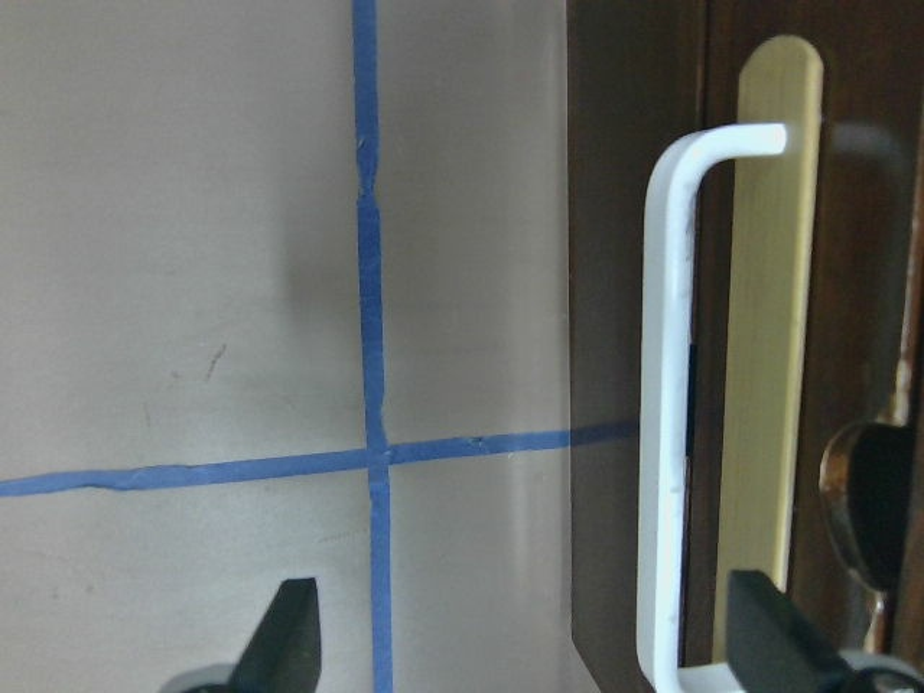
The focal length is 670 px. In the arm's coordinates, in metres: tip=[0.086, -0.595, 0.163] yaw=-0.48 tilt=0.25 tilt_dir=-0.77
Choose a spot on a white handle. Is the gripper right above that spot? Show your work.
White handle: pixel (682, 166)
Going straight down, the gripper lands at: (409, 406)
Gap right in the picture ≈ 0.046 m
Gap up in the picture ≈ 0.098 m
Picture right, in the arm's axes = (cos(yaw), sin(yaw)) = (cos(-0.48), sin(-0.48)) = (0.887, -0.462)
Picture up, in the arm's axes = (-sin(yaw), cos(yaw)) = (0.462, 0.887)
Move = gap right × picture right + gap up × picture up = 0.046 × (0.887, -0.462) + 0.098 × (0.462, 0.887) = (0.086, 0.066) m
Target = tip + move = (0.086, -0.595) + (0.086, 0.066) = (0.172, -0.529) m
Length of the move = √(0.086² + 0.066²) = 0.108 m
Lined up (within 0.02 m)? 0.108 ≥ 0.02, so no
